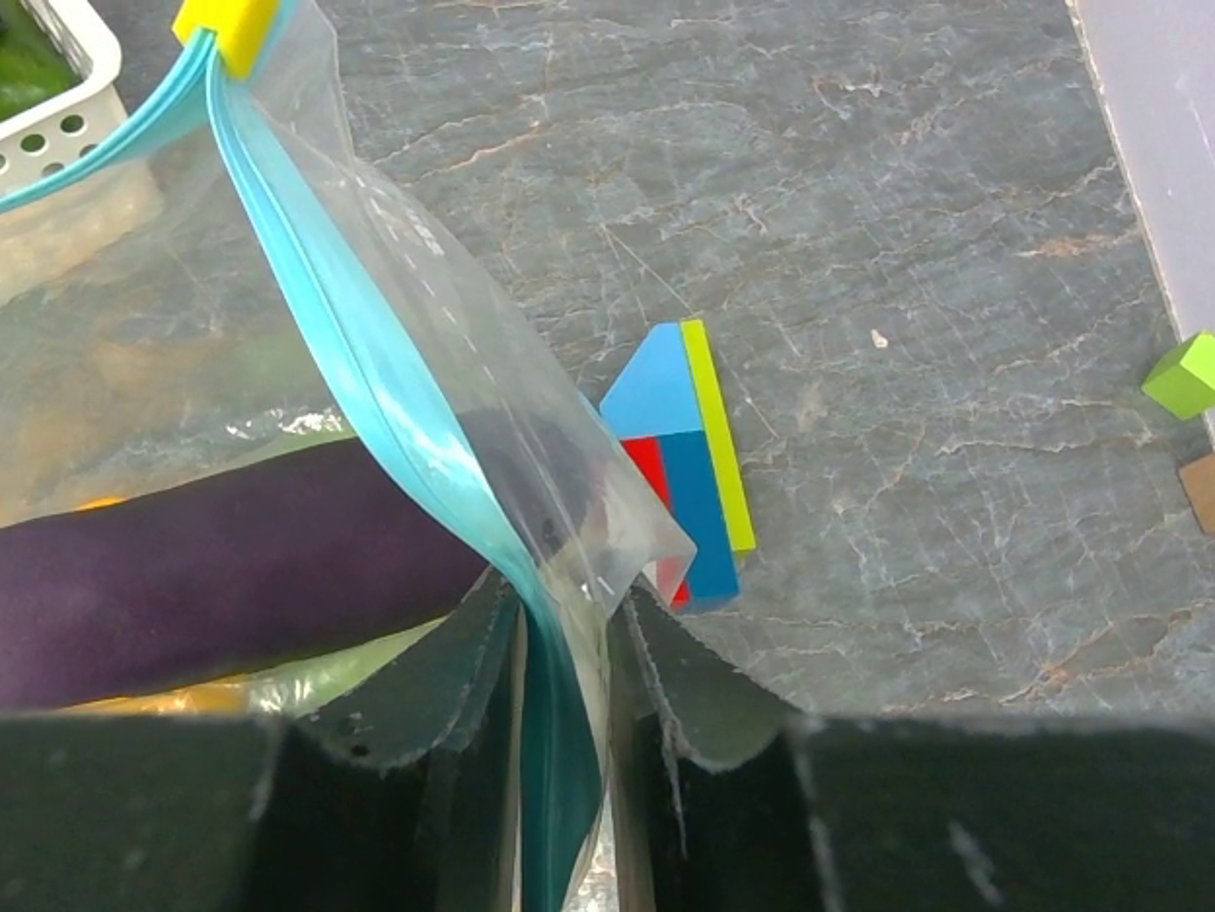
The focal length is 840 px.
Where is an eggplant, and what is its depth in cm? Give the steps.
Location: (281, 560)
Edges: (119, 503), (167, 688)
Apparent size = √((167 − 119)² + (688 − 503)²) = 191 px
Real size ≈ 4.2 cm
Depth = focal length × real size / apparent size = 840 × 4.2 / 191 = 18.5 cm
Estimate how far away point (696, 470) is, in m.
0.315
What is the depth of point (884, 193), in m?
0.409
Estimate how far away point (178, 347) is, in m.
0.348
